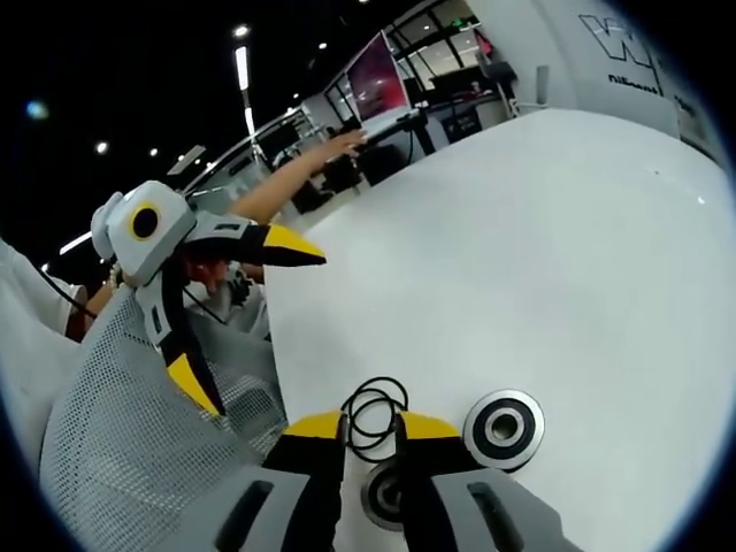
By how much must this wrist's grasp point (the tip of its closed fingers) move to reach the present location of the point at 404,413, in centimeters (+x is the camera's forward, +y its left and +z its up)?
(-2.6, -1.1, 0.7)

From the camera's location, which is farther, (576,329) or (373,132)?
(373,132)

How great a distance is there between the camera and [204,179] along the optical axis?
383.6 cm

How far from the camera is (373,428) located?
0.457ft

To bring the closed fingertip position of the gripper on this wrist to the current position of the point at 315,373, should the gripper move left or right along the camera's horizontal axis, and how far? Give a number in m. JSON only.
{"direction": "left", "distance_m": 0.051}

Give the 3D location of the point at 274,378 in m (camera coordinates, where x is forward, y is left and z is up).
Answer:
(0.238, 0.105, -0.094)

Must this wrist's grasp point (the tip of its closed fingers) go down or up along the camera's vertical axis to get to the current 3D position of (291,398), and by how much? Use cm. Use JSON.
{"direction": "down", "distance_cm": 2.8}

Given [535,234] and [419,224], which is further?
[419,224]

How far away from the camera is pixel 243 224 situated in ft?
0.554

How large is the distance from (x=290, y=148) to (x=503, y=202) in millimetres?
3614

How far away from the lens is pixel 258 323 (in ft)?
2.117

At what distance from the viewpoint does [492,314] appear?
0.157m

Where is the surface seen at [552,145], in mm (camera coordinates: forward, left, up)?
(306, -352, 286)

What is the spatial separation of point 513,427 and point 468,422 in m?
0.023

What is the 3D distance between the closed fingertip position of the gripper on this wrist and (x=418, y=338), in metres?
0.064

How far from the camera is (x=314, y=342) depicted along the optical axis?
223 mm

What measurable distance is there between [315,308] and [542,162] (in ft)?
1.321

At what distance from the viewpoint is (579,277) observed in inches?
5.35

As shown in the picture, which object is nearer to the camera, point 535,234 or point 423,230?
point 535,234

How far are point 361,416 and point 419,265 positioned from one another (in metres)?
0.149

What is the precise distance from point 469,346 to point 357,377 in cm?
8.5

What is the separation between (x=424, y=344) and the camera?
0.168 m

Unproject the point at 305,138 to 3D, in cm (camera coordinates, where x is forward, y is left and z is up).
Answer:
(320.6, 104.6, 245.6)

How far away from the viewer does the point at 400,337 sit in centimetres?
18.3

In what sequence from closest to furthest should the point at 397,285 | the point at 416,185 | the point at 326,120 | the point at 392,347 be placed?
the point at 392,347 → the point at 397,285 → the point at 416,185 → the point at 326,120

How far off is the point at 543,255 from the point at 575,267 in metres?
0.032

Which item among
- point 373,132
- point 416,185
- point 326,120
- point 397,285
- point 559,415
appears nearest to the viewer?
point 559,415
